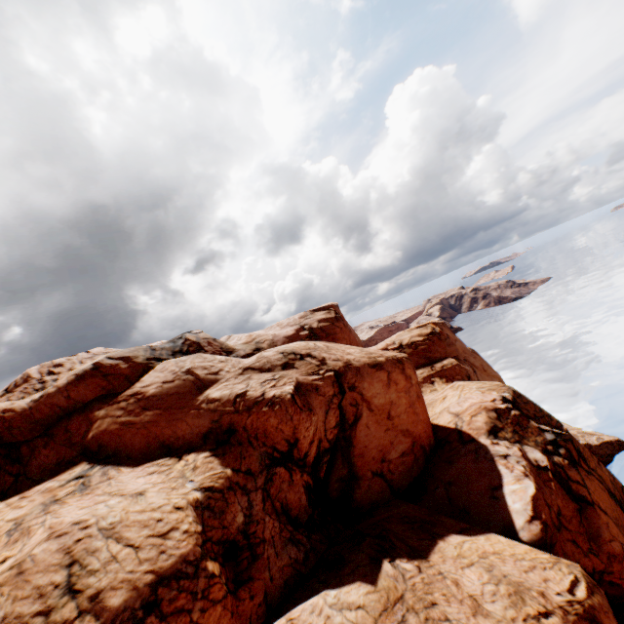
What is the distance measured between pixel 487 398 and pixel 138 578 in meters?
25.2

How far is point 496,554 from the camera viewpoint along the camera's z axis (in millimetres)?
13867

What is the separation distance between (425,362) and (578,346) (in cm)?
4290

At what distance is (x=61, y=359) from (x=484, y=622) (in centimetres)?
3499

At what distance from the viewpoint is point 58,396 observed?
19938 mm

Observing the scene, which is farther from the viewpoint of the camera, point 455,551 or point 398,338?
point 398,338

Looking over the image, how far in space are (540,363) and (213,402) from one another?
67594 millimetres

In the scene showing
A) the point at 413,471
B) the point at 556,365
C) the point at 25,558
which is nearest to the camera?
the point at 25,558

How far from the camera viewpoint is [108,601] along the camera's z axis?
29.1ft

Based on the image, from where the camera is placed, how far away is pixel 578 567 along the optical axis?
1329cm

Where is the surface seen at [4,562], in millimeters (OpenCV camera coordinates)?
(-10191, 8285, 10336)

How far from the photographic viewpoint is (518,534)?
52.4 ft

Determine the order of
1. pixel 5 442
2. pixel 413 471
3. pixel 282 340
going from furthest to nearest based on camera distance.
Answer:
pixel 282 340, pixel 413 471, pixel 5 442

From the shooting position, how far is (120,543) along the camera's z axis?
418 inches

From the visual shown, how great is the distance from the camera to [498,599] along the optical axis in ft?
38.9

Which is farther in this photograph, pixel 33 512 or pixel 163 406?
pixel 163 406

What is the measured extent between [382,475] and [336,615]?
11009 millimetres

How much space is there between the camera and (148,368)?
2247 cm

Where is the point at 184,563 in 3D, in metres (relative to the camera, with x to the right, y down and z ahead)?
(-4.44, 8.76, 10.88)

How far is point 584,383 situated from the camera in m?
49.2

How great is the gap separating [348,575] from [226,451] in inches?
325

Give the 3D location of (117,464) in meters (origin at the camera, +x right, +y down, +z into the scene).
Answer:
(-10.29, 8.07, 16.50)

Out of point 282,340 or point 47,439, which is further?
point 282,340
